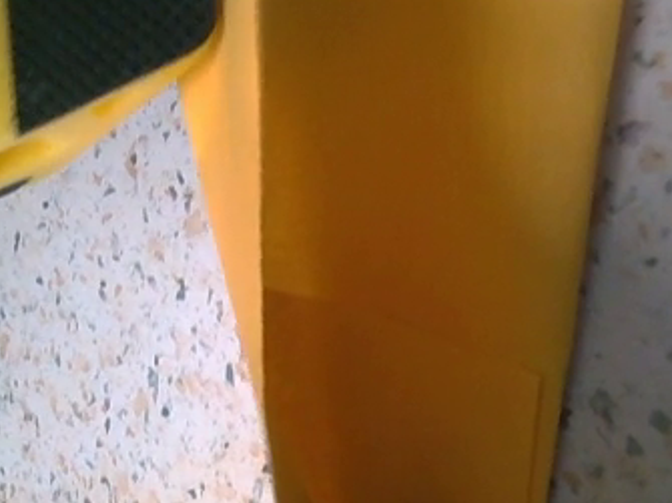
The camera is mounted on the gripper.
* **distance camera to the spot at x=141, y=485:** 13.8 centimeters.
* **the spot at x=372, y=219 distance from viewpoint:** 8.3 centimeters.
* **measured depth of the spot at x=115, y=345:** 14.3 centimeters.
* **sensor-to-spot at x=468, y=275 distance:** 8.1 centimeters.
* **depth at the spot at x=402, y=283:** 8.4 centimeters.
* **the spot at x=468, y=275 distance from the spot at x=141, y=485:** 8.4 centimeters.
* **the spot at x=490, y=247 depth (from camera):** 8.0 centimeters.
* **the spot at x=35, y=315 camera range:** 16.4 centimeters.
